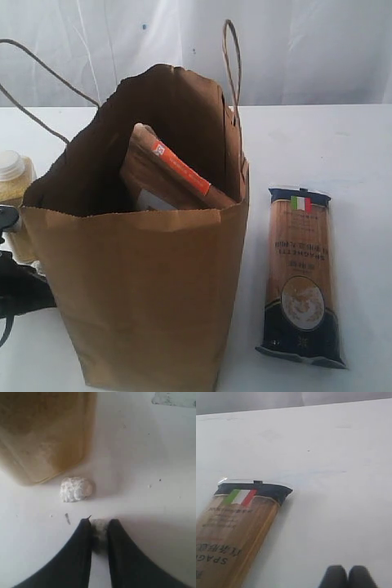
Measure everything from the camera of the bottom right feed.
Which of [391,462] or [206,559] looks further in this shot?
[391,462]

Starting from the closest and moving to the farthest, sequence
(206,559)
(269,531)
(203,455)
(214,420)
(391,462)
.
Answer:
1. (206,559)
2. (269,531)
3. (391,462)
4. (203,455)
5. (214,420)

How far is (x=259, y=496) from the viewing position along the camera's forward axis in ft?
1.43

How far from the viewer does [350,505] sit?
1.443ft

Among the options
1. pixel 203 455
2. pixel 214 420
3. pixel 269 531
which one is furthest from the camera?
pixel 214 420

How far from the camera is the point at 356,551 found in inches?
14.65

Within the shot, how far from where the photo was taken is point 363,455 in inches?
21.25

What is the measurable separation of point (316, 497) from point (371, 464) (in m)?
0.11

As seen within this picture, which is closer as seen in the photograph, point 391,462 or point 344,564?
point 344,564

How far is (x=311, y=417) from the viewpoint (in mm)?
686

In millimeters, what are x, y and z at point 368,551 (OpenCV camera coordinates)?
(80, 66, 369)

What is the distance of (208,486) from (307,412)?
0.28 metres

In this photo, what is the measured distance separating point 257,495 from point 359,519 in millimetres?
128

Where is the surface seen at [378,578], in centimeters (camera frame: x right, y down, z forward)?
(8.3, 8.7, 33.8)

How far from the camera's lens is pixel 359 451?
55.2 cm

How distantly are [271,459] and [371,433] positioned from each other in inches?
7.05

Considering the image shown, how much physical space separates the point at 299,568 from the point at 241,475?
219mm

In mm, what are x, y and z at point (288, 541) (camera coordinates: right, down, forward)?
(-6, 59, 402)

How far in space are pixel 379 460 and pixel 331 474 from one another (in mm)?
78

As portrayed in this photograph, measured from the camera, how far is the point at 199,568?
1.136ft

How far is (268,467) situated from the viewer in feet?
1.80

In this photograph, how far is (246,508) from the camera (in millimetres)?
417
